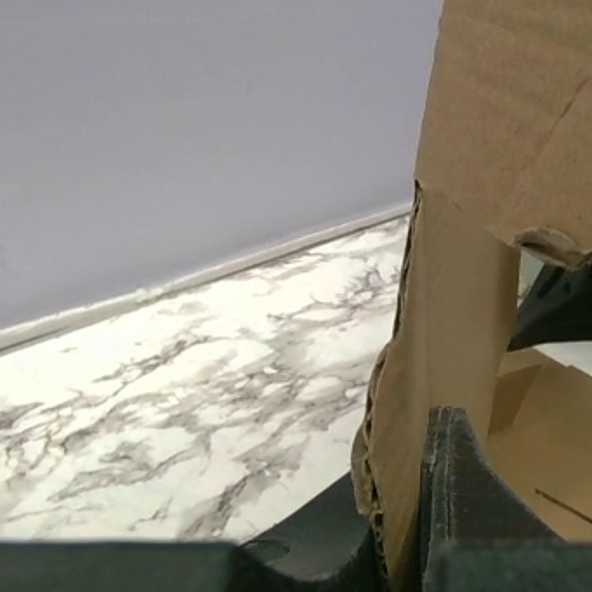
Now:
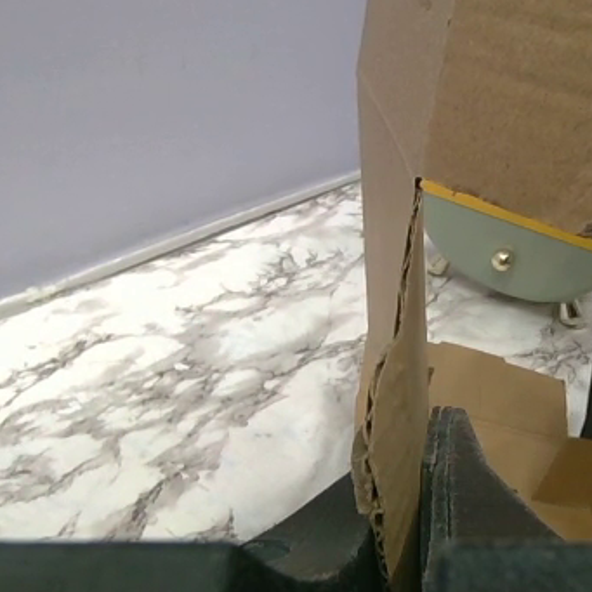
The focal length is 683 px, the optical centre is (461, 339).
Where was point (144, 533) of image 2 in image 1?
[227, 524]
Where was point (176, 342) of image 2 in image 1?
[266, 347]
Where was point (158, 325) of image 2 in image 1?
[251, 330]
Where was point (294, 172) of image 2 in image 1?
[384, 191]
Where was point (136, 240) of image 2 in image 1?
[235, 249]
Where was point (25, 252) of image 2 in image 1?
[137, 256]
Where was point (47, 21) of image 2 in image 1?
[174, 47]
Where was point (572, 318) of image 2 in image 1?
out of view
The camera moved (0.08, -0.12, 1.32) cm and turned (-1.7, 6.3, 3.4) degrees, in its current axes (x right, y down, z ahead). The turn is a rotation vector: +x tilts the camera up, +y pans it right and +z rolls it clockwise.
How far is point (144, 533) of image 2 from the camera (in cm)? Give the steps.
Match in image 1: (227, 524)
Lens distortion: small
With the camera's turn undone = (227, 524) rotated by (1.7, -6.3, -3.4) degrees = (153, 526)
Parallax in x = 153 - 144 = 9 px, too small to triangulate
Estimated depth ≈ 41.4 cm
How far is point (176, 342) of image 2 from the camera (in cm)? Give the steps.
Match in image 1: (266, 347)
Lens distortion: small
With the camera's turn undone = (266, 347) rotated by (1.7, -6.3, -3.4) degrees = (182, 341)
Parallax in x = 182 - 176 = 6 px, too small to triangulate
Estimated depth ≈ 56.8 cm
